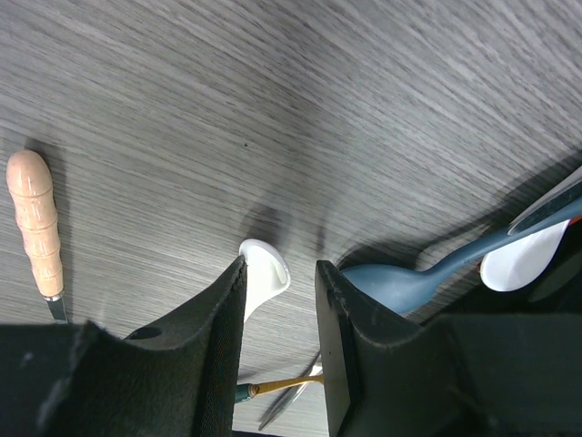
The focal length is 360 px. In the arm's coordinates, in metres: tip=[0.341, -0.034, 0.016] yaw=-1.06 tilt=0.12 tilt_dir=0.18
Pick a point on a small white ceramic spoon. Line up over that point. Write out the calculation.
Small white ceramic spoon: pixel (267, 270)
Where the gripper would land: (283, 264)
Gap right in the picture: about -0.007 m
Gap up in the picture: about -0.005 m
Picture right, in the arm's axes = (cos(yaw), sin(yaw)) = (cos(-1.06), sin(-1.06)) = (0.489, -0.872)
Picture up, in the arm's axes = (-sin(yaw), cos(yaw)) = (0.872, 0.489)
Move = gap right * picture right + gap up * picture up = -0.007 * (0.489, -0.872) + (-0.005) * (0.872, 0.489) = (-0.008, 0.004) m
Goal = tip + move = (0.341, -0.034) + (-0.008, 0.004) = (0.333, -0.030) m
Distance to move = sqrt((-0.008)^2 + 0.004^2) = 0.009 m
Already lined up (within 0.02 m)? 0.009 < 0.02, so yes
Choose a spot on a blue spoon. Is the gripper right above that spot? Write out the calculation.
Blue spoon: pixel (401, 289)
Where the gripper would land: (283, 264)
Gap right in the picture: about 0.048 m
Gap up in the picture: about -0.005 m
Picture right, in the arm's axes = (cos(yaw), sin(yaw)) = (cos(-1.06), sin(-1.06)) = (0.489, -0.872)
Picture up, in the arm's axes = (-sin(yaw), cos(yaw)) = (0.872, 0.489)
Move = gap right * picture right + gap up * picture up = 0.048 * (0.489, -0.872) + (-0.005) * (0.872, 0.489) = (0.019, -0.044) m
Goal = tip + move = (0.341, -0.034) + (0.019, -0.044) = (0.360, -0.078) m
Distance to move = sqrt(0.019^2 + (-0.044)^2) = 0.048 m
Lined up (within 0.02 m)? 0.048 >= 0.02, so no
